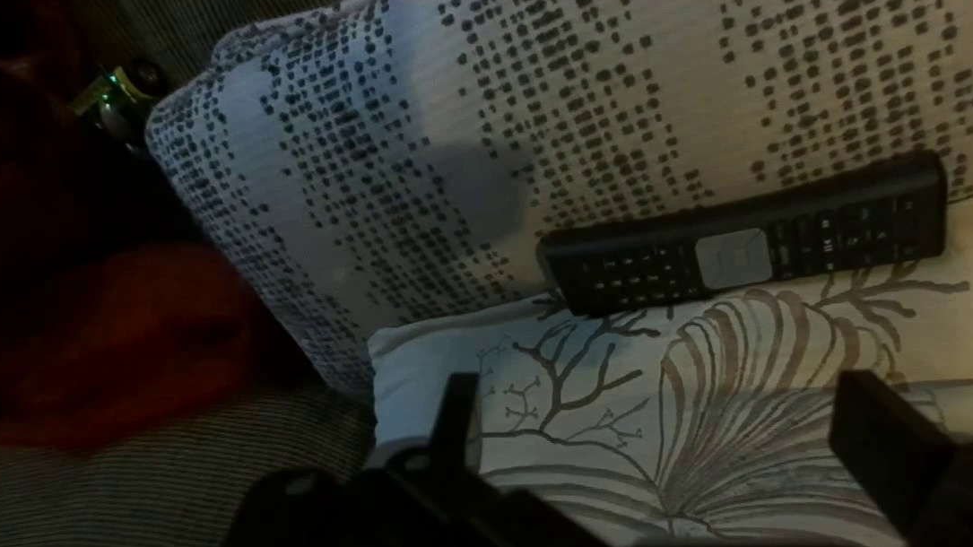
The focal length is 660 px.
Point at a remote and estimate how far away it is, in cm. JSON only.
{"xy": [748, 237], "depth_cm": 33.7}
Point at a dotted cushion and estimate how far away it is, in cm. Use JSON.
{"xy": [569, 109], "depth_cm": 32.0}
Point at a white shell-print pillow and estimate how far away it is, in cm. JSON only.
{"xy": [569, 370], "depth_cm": 36.5}
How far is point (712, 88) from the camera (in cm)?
30.2
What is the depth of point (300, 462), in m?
0.533
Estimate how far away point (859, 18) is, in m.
0.276
